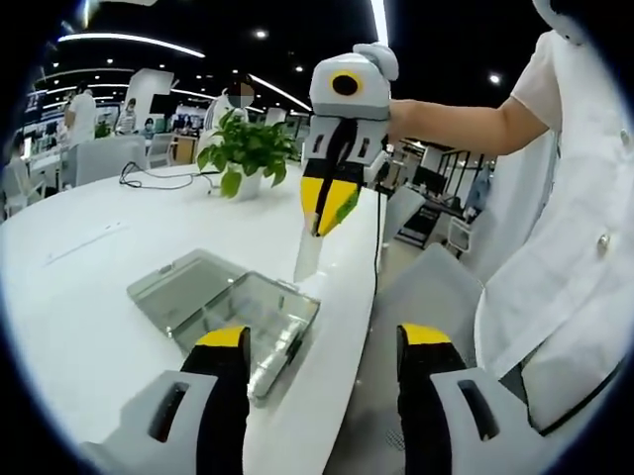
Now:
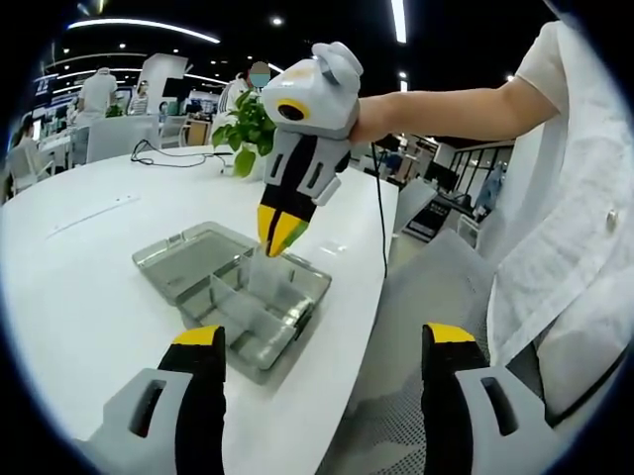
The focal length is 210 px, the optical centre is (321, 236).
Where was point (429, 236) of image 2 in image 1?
[420, 240]
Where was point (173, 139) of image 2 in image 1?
[161, 156]
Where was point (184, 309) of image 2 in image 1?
[179, 341]
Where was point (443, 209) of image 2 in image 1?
[433, 213]
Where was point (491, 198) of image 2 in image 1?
[481, 198]
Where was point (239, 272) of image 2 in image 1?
[230, 302]
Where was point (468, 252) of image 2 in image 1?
[455, 268]
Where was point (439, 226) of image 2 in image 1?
[429, 230]
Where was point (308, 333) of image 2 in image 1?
[300, 358]
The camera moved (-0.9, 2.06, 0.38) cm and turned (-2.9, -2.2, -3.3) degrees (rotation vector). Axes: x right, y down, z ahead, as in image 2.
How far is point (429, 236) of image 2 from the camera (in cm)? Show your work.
Match in image 1: (420, 240)
Lens distortion: too large to triangulate
Depth ~ 301.0 cm
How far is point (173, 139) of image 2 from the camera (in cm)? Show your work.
Match in image 1: (161, 156)
Lens distortion: too large to triangulate
Depth ~ 209.8 cm
